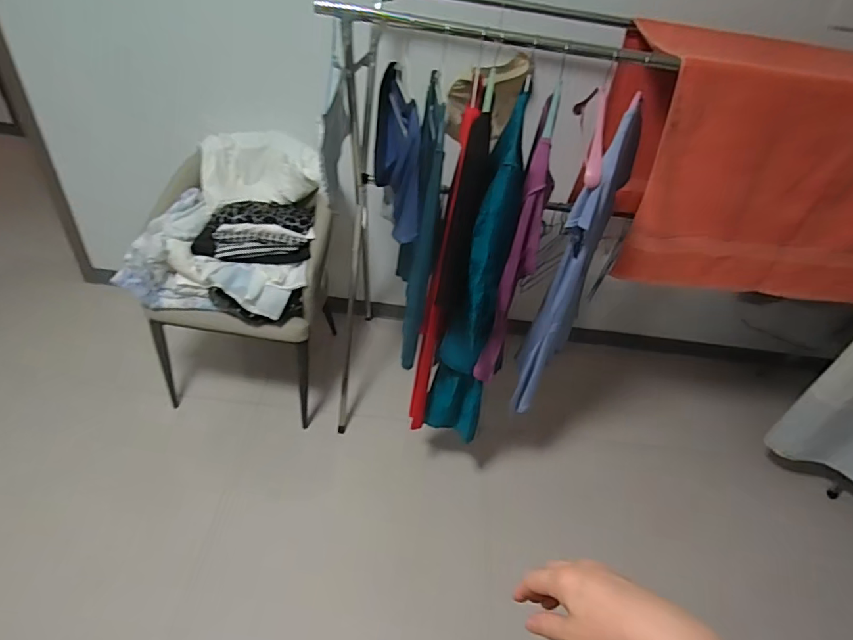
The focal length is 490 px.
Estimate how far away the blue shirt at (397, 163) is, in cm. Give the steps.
Endpoints: (397, 65), (393, 238)
True span ≈ 40.7 cm
Apparent span = sqrt((397 - 393)^2 + (238 - 65)^2) = 173 px
Distance from the camera = focal length * true span / apparent span = 490 * 40.7 / 173 = 115.3 cm
